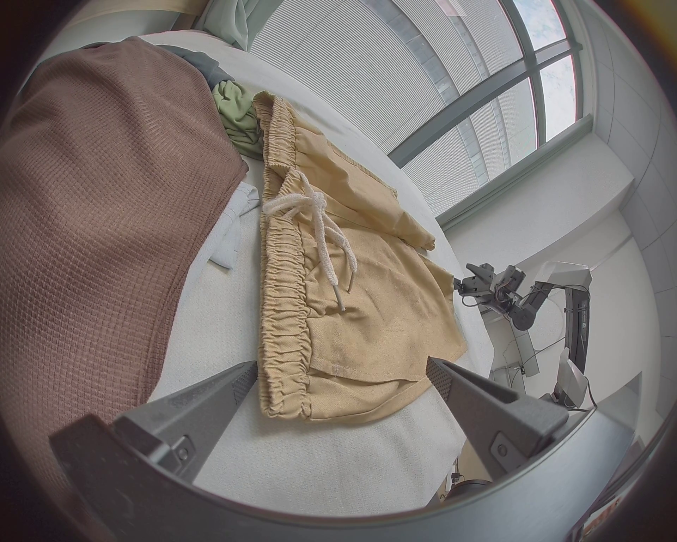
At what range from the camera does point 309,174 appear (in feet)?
0.575

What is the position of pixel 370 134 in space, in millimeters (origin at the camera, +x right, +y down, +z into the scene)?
(229, -996, 1122)

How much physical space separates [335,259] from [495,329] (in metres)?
2.748

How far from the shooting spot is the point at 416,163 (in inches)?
52.45

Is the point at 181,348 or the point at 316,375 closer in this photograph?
the point at 181,348

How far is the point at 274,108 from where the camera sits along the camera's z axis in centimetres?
14.7

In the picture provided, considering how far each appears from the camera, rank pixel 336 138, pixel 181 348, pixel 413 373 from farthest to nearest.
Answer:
pixel 336 138 > pixel 413 373 > pixel 181 348

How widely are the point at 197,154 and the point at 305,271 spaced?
12.0cm

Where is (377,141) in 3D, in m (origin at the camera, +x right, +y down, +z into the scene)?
(0.298, -0.985, 1.189)

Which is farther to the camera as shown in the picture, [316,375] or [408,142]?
[408,142]

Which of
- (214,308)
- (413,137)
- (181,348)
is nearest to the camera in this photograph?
(181,348)

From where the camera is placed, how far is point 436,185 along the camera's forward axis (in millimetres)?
1540

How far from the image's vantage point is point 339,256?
0.172 m

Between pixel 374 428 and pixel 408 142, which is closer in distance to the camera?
pixel 374 428

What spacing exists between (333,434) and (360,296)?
12.4 cm

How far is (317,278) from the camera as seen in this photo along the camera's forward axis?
5.53 inches

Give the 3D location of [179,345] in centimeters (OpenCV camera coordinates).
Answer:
(-8.3, 3.9, 7.3)

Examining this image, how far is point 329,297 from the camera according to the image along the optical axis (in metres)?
0.140

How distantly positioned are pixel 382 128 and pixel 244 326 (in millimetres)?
1506

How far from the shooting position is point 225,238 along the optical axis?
11.4cm

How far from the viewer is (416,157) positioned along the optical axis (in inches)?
50.18

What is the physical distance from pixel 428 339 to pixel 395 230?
0.184m

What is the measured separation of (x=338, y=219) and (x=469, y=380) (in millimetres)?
189
